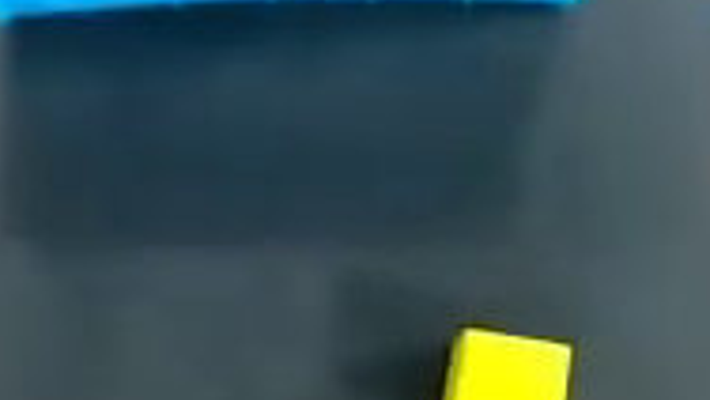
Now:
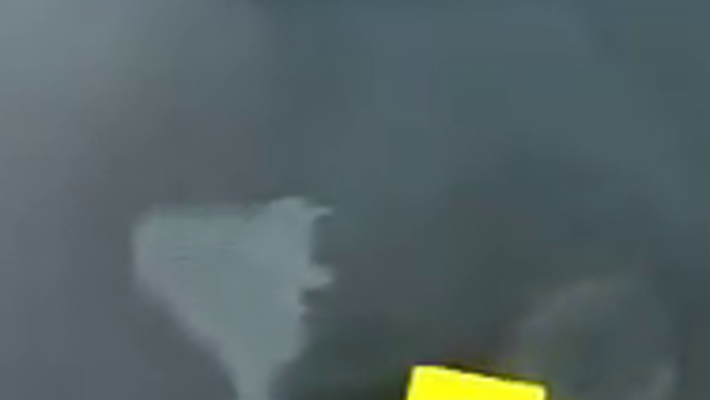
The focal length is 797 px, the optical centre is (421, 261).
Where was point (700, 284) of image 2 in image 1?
out of view
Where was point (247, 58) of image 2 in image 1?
[29, 305]
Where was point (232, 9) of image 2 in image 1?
[15, 250]
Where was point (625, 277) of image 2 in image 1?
out of view
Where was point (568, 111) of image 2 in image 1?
[320, 375]
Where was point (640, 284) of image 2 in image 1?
out of view
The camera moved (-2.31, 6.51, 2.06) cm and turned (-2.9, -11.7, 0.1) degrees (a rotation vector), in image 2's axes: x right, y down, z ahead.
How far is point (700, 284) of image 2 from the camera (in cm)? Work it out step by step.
Same point in image 1: out of view, so can't triangulate
Depth by eye ≈ 20.5 cm
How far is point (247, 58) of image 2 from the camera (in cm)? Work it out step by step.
Same point in image 1: (29, 305)
Lens distortion: too large to triangulate
Depth by eye ≈ 23.7 cm
